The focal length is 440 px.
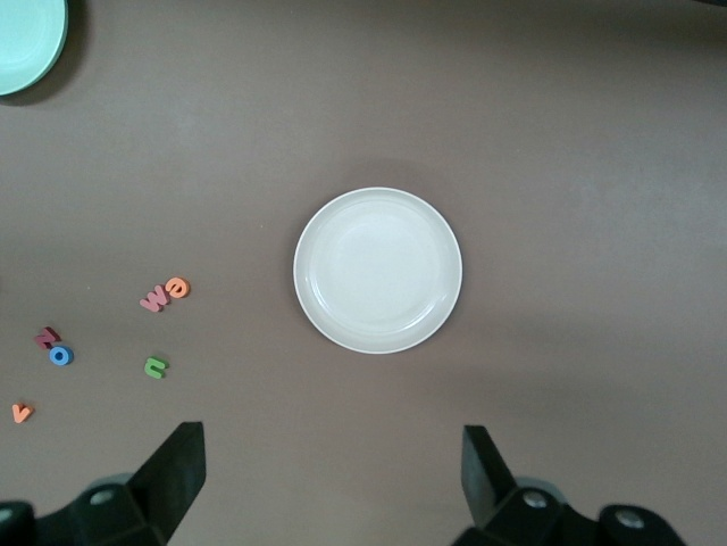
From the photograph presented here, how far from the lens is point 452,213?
0.529 metres

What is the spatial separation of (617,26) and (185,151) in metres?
0.521

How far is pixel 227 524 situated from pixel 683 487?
61.0cm

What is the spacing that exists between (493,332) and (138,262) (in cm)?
45.5

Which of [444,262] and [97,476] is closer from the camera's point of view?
[444,262]

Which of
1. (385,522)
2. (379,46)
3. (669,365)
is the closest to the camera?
(379,46)

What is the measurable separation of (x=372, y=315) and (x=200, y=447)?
1.327 ft

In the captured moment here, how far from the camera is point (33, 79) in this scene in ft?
1.652

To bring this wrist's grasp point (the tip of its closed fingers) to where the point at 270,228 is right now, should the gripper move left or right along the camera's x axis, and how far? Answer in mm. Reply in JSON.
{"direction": "left", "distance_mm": 106}

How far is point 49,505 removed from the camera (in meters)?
0.607

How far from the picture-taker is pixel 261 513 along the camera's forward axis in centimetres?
59.7

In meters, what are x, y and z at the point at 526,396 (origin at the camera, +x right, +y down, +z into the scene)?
(0.204, 0.155, 0.559)

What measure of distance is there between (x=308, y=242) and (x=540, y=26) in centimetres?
36.3

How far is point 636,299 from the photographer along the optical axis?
1.762ft

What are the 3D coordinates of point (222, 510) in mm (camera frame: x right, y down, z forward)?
(-198, 323, 599)

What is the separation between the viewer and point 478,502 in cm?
12.7

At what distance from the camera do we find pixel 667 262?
0.529m

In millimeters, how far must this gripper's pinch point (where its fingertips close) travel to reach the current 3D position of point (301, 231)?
398

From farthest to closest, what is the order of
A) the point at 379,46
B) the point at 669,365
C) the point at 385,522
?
the point at 385,522 → the point at 669,365 → the point at 379,46

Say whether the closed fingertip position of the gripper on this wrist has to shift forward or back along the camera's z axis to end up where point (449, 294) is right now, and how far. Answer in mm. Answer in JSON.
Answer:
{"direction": "forward", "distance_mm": 363}

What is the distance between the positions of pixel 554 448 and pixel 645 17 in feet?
1.726

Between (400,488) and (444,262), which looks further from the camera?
(400,488)

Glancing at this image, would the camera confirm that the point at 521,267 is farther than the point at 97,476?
No

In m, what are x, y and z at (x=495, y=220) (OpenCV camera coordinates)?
(0.156, -0.066, 0.529)

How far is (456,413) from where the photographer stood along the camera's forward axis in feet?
1.856

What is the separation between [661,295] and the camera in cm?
53.5

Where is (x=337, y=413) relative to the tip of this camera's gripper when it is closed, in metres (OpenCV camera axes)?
(-0.026, 0.121, 0.408)
